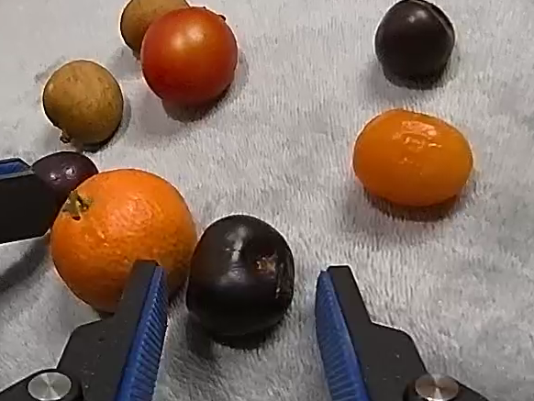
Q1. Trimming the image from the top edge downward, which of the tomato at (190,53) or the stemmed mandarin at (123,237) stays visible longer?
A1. The stemmed mandarin

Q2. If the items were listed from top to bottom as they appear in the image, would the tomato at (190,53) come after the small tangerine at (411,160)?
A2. No

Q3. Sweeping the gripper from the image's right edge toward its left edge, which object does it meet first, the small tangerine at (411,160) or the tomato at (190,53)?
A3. The small tangerine

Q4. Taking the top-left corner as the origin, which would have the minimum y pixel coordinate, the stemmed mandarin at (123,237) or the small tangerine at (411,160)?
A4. The small tangerine

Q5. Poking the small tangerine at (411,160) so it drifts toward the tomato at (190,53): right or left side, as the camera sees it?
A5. Right

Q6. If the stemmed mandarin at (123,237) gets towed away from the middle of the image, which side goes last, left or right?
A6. Right

